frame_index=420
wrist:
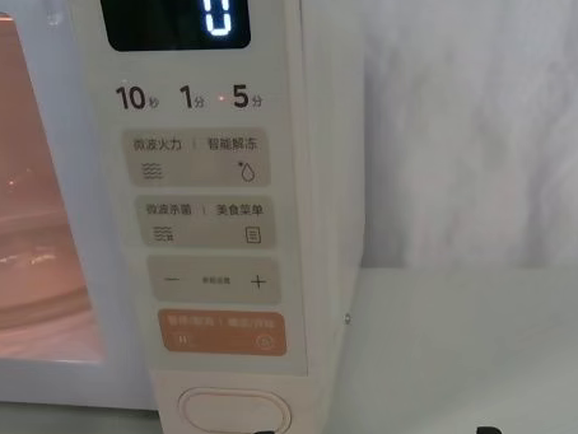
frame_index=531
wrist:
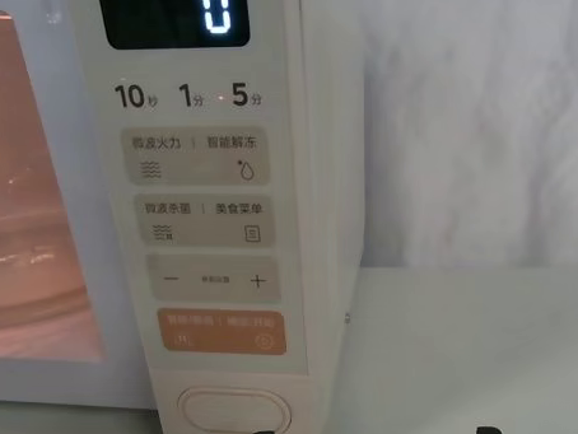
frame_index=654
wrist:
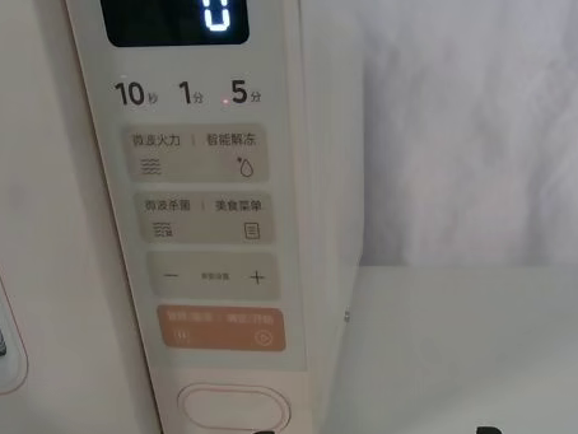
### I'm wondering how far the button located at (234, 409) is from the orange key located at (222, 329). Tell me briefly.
Close to 46 mm.

